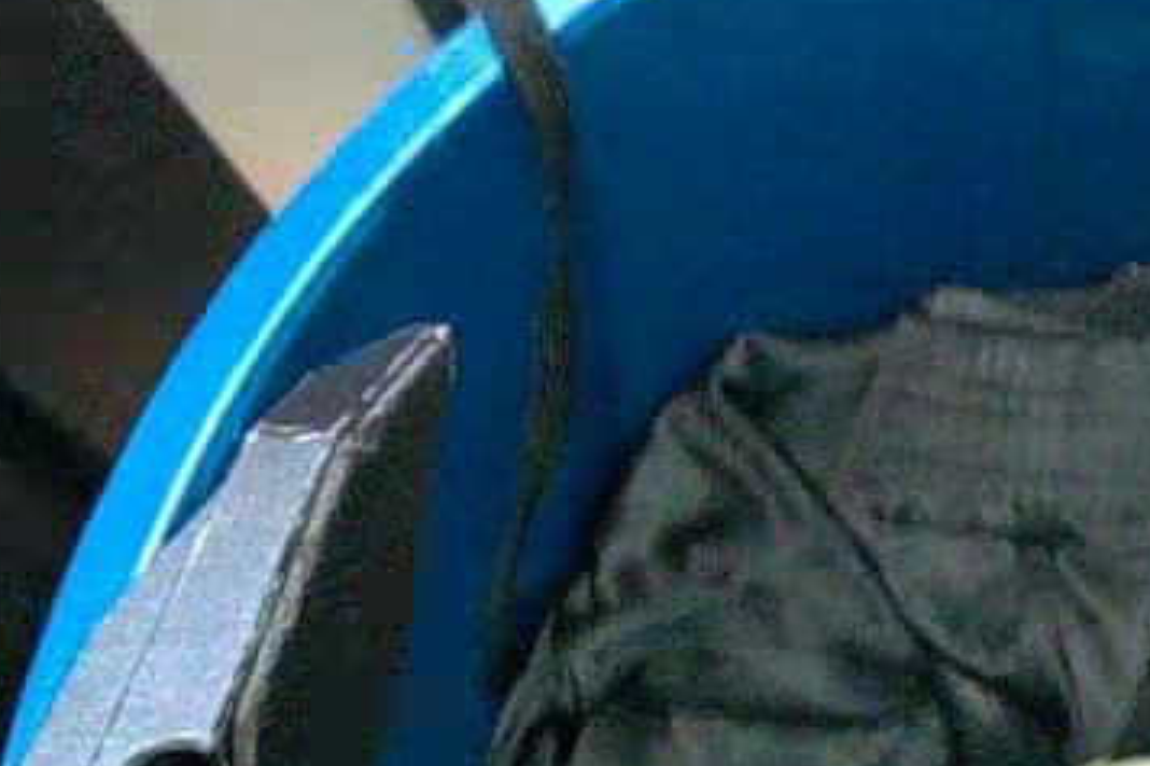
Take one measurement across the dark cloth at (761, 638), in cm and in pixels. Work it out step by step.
True span: about 12.2 cm
Edge pixels: (541, 638), (1148, 638)
Span in pixels = 1148 - 541 = 607 px
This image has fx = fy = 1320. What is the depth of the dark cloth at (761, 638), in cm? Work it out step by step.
Distance = focal length * true span / span in pixels = 1320 * 12.2 / 607 = 26.5 cm
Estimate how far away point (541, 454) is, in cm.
26.0
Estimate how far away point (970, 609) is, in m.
0.27
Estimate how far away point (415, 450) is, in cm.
10.0
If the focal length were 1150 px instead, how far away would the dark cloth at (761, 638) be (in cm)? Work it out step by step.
Distance = focal length * true span / span in pixels = 1150 * 12.2 / 607 = 23.1 cm
